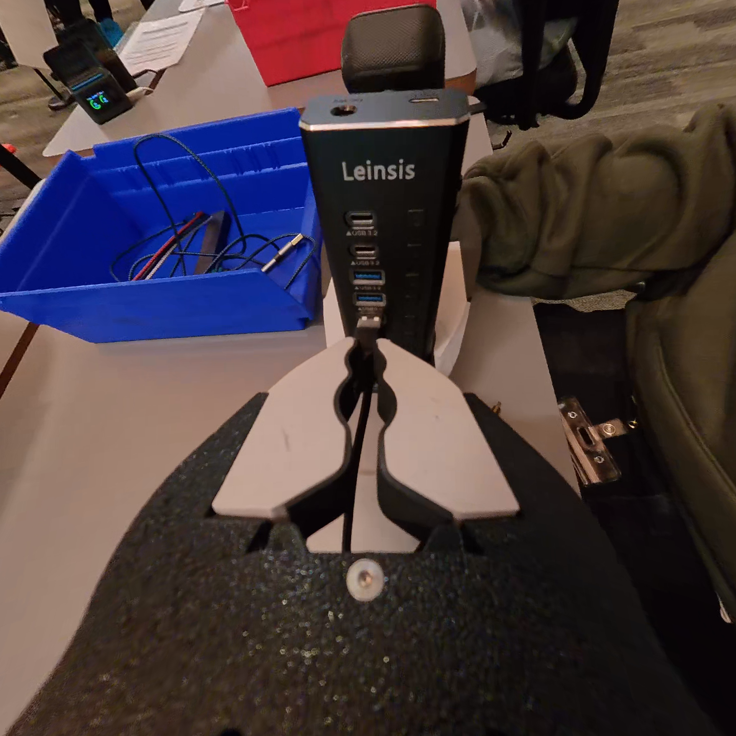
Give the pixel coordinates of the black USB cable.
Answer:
[355, 446]

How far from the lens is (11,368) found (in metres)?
0.37

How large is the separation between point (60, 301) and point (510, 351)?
39.7 cm

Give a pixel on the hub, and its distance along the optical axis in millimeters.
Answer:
(384, 223), 109 millimeters

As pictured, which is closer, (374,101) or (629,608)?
(629,608)

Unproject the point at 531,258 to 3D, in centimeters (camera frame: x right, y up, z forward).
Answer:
(14.2, 9.5, 26.9)

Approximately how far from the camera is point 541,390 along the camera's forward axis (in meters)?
0.26

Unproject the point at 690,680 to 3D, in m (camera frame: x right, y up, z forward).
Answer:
(0.203, -0.197, 0.194)

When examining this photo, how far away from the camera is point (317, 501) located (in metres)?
0.07

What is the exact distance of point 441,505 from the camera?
6.4 centimetres

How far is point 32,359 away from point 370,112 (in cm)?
49.5

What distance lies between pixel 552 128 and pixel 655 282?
1.65 metres

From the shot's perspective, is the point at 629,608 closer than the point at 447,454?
Yes

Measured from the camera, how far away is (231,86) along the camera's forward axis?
547mm

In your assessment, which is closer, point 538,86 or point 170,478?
point 170,478

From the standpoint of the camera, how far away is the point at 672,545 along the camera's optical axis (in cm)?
21.9

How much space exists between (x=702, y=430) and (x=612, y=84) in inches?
85.25

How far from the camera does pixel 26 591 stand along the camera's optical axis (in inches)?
10.12

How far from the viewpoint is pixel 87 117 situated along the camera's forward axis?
59.1cm
